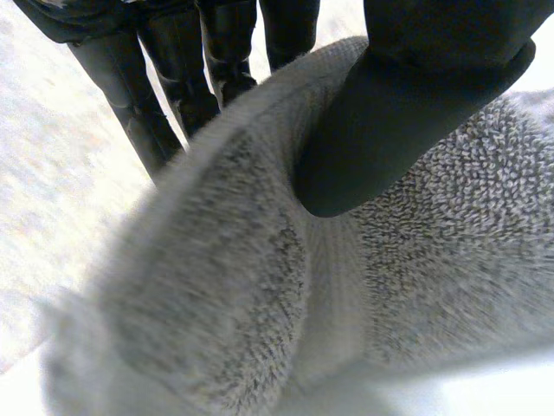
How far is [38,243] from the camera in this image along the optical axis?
52.1 centimetres

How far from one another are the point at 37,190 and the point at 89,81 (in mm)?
188

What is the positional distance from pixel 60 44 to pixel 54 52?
0.047 feet

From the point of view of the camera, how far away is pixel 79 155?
0.535 metres

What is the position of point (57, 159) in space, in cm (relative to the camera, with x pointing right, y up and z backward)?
(-34.1, 8.0, -52.3)

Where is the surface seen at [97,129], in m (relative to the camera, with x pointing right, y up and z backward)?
(-0.291, 0.131, -0.544)

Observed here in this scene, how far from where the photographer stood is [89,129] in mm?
539

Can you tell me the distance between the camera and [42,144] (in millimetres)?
512

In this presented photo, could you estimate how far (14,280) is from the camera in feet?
1.676

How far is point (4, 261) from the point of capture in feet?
1.653

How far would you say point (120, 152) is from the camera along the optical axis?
563 millimetres

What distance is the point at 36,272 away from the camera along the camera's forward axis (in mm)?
523

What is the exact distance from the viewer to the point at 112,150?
1.829 ft

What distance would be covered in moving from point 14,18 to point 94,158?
21.6 cm

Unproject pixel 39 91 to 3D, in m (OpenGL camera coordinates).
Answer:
(-0.357, 0.179, -0.505)
